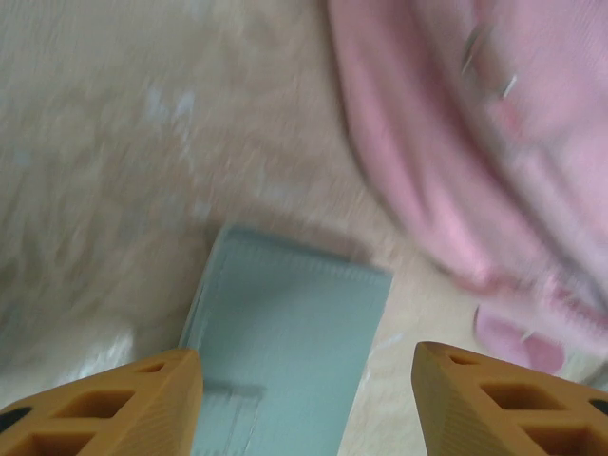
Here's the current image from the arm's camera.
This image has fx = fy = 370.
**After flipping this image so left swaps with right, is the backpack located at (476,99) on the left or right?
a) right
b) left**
b) left

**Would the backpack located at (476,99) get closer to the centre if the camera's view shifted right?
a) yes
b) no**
a) yes

